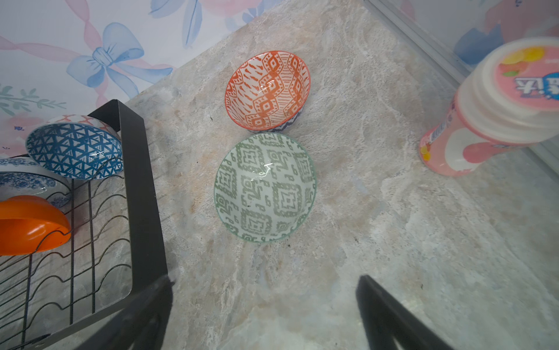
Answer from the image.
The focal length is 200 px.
Camera-to-spot at pixel column 44, row 217 range in centimetres? Format: JSON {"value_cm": 28.7}
please estimate depth for the spot at pixel column 175, row 18
Measure in centimetres. Format: JSON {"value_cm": 35.8}
Is the spot at pixel column 346, row 118 more distant from the camera than 47 centimeters? Format: JSON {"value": false}
How far do you reckon the spot at pixel column 275, row 120 is from the spot at pixel column 44, row 217 in centimetres? Format: JSON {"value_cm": 36.7}
